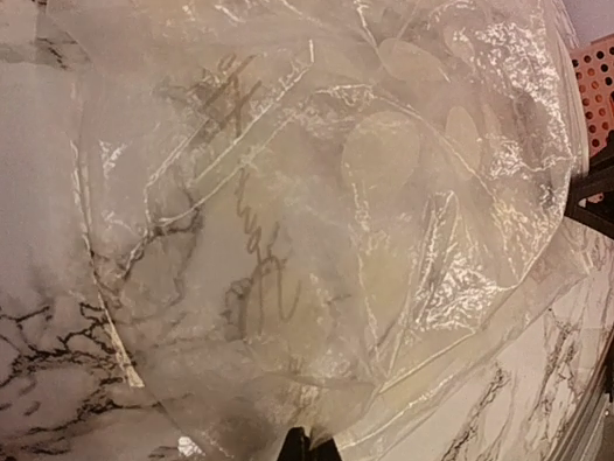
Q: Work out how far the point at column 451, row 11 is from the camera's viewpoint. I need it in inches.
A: About 7.6 inches.
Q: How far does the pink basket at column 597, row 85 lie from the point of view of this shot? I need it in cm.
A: About 31.0 centimetres.
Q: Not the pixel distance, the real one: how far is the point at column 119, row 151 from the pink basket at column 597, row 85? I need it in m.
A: About 0.429 metres.
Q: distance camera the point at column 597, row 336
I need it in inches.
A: About 13.1 inches.
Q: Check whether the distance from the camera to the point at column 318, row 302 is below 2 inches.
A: No.
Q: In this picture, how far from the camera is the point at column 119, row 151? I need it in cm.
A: About 8.6 centimetres.
